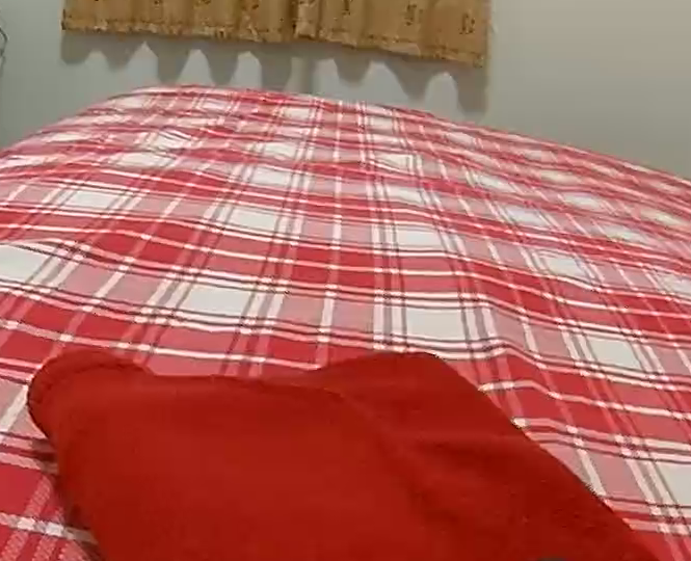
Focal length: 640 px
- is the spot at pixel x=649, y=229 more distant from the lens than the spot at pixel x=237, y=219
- yes
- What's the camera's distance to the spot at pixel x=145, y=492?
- I'd estimate 0.210 meters.
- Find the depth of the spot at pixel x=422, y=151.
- About 1.036 meters from the camera.
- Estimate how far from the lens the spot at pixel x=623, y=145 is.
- Looks like 2.301 meters.
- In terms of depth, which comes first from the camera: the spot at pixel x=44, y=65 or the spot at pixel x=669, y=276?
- That's the spot at pixel x=669, y=276.
